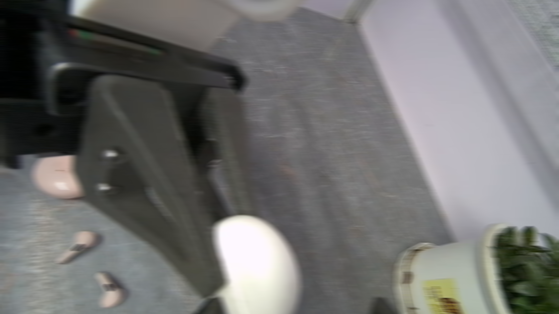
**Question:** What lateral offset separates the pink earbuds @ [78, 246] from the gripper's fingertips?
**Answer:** left 20.4 centimeters

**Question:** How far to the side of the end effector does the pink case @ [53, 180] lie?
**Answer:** left 23.5 centimeters

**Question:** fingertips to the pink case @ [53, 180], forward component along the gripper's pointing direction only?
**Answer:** 12.7 centimeters

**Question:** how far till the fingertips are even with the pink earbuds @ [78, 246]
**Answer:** 9.7 centimeters

